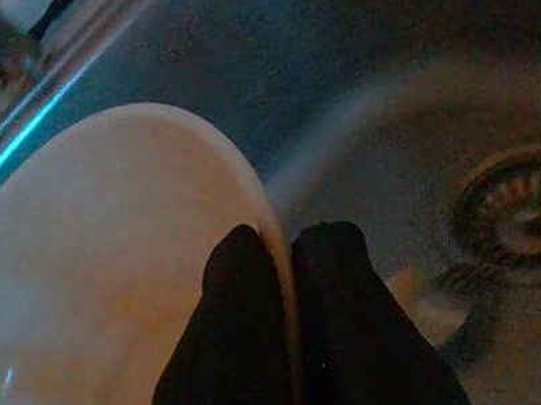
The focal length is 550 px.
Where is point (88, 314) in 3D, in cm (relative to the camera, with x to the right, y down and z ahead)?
(-5.8, 3.6, 17.1)

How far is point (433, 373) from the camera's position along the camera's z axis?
0.07 metres

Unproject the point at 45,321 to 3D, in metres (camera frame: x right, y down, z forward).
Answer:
(-0.073, 0.039, 0.171)

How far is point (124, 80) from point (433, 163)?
0.21 metres

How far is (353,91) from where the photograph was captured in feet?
1.33

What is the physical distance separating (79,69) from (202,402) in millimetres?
301

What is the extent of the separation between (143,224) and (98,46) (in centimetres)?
20.7

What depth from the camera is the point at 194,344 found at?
68 mm

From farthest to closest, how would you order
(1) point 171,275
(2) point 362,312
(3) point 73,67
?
(3) point 73,67 > (1) point 171,275 > (2) point 362,312

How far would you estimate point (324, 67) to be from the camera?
39.3 cm

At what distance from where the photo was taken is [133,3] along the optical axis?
332 millimetres

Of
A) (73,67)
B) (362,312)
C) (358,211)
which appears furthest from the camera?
(358,211)

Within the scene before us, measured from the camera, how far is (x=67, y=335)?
0.563 ft

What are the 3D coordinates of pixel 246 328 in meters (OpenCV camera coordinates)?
(-0.003, 0.016, 0.070)

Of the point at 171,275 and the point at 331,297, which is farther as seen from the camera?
the point at 171,275

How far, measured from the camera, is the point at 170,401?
63 mm

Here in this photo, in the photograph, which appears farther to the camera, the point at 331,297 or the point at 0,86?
the point at 0,86

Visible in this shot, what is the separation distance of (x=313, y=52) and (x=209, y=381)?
348 mm

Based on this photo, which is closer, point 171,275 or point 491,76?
point 171,275

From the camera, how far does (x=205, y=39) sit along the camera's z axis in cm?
35.1

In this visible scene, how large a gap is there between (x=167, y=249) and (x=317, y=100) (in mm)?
269

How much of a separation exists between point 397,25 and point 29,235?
29.8cm

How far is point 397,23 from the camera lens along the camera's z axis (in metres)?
0.38
